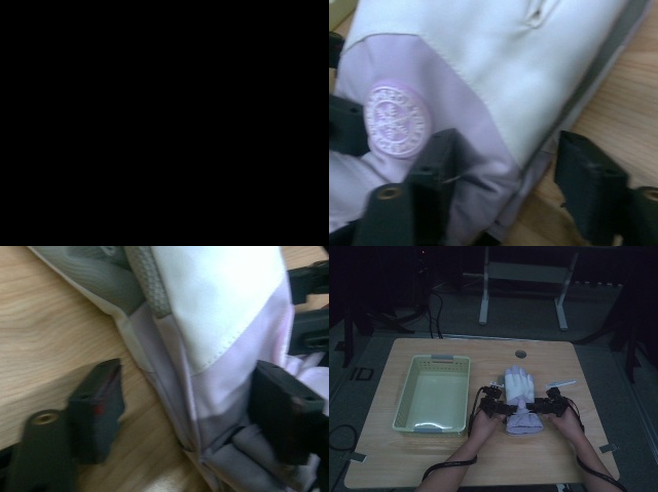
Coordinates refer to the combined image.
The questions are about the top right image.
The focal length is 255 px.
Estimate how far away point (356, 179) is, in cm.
10.6
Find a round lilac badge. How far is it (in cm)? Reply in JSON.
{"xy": [396, 120], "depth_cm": 9.5}
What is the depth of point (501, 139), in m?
0.088
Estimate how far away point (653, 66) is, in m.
0.124
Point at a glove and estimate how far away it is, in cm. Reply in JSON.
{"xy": [478, 52], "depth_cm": 8.7}
